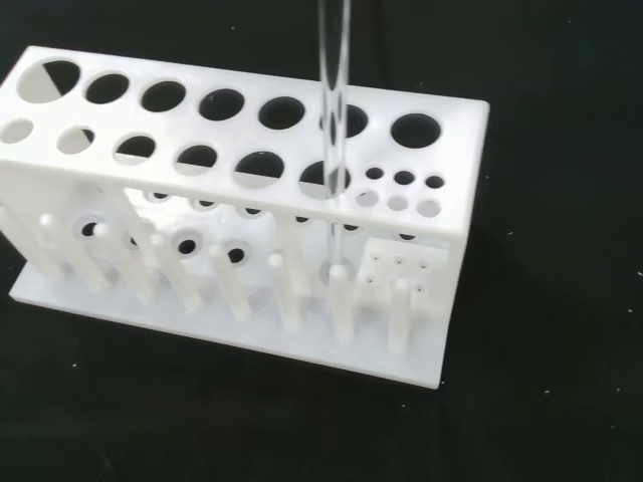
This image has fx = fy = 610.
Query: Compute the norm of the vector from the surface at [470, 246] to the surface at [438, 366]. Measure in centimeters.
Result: About 7.3 cm, straight-line.
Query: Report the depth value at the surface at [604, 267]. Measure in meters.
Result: Around 0.318 m.
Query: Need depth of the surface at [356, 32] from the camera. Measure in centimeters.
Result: Approximately 42.5 cm.
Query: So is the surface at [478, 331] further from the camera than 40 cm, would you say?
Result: no
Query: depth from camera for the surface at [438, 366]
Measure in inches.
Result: 11.5 in, roughly.
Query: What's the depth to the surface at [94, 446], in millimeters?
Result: Approximately 289 mm.
